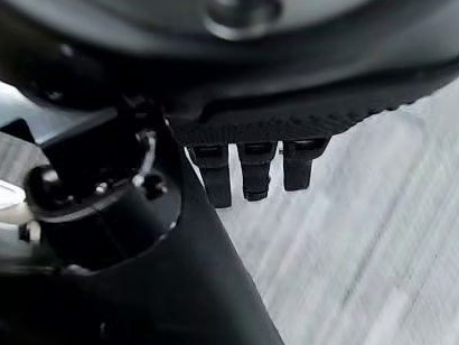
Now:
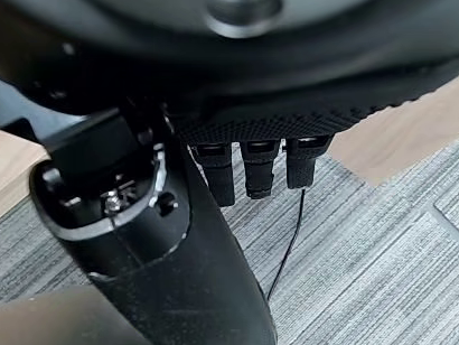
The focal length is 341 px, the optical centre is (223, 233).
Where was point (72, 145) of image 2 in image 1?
on the gripper
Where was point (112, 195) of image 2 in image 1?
moved
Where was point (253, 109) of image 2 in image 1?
on the gripper
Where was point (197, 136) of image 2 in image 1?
on the gripper
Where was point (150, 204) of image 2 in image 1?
moved
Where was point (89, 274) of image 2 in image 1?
on the gripper
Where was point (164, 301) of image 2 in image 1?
on the gripper
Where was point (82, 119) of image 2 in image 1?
on the gripper
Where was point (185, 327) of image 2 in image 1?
on the gripper
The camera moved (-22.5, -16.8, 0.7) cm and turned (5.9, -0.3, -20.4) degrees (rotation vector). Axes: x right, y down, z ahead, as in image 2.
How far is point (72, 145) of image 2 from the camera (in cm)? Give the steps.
Same point in image 1: it moves with the camera, so can't triangulate
Depth ≈ 5.5 cm
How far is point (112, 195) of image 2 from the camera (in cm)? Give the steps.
Same point in image 1: it moved, so can't triangulate
Depth ≈ 5.8 cm
